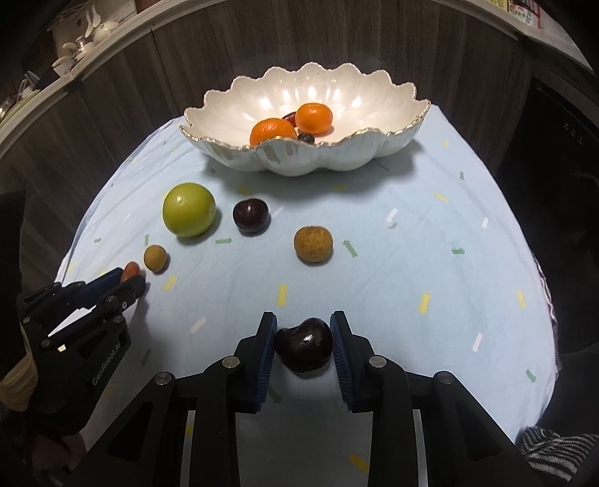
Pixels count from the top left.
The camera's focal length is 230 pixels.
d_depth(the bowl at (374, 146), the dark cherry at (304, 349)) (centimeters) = 5.5
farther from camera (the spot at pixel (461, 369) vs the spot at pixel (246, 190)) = spot at pixel (246, 190)
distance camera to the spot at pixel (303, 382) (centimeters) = 12.2
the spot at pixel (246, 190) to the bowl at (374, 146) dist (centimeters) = 12.8
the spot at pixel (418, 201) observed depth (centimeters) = 18.9
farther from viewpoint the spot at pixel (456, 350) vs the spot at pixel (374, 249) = spot at pixel (374, 249)
